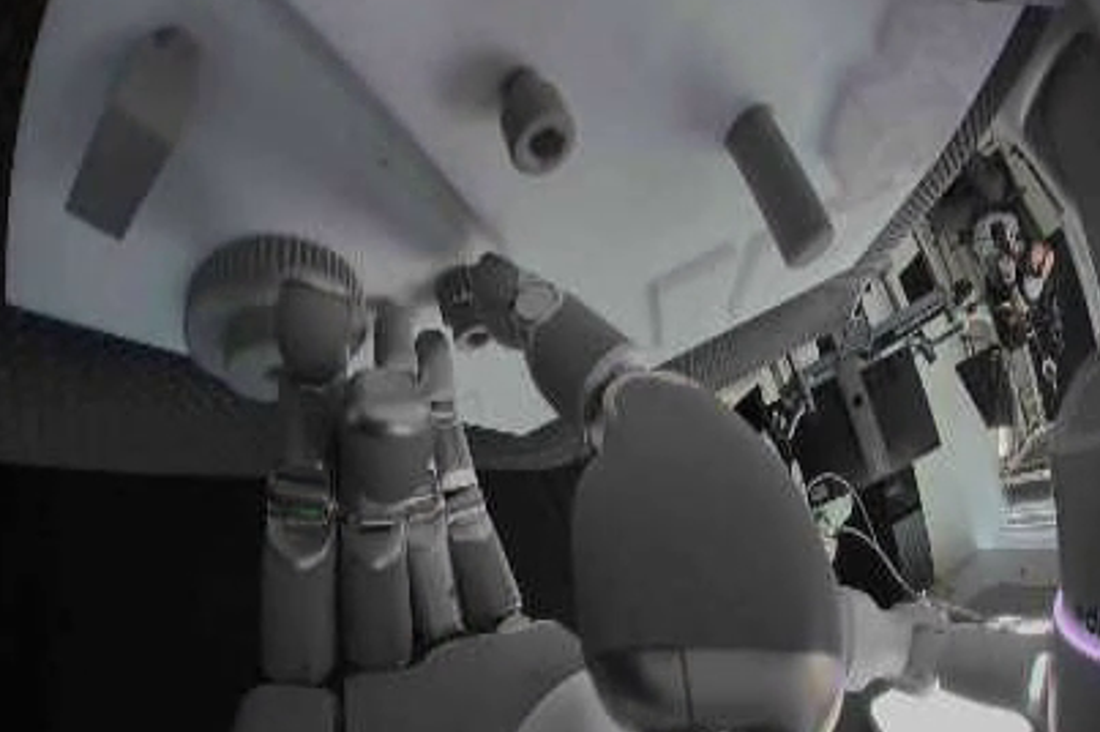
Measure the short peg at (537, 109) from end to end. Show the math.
Physical span ≈ 1.6 cm
Edges: (537, 72), (537, 176)
Span in the image = 176 - 72 = 104 px
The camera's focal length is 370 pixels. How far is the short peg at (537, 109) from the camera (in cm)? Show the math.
Depth = focal length × physical span / span in the image = 370 × 1.6 / 104 = 5.7 cm
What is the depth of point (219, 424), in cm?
15.6
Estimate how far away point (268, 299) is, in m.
0.085
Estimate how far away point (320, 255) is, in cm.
9.3
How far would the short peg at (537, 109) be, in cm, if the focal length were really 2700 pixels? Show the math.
Depth = focal length × physical span / span in the image = 2700 × 1.6 / 104 = 41.5 cm
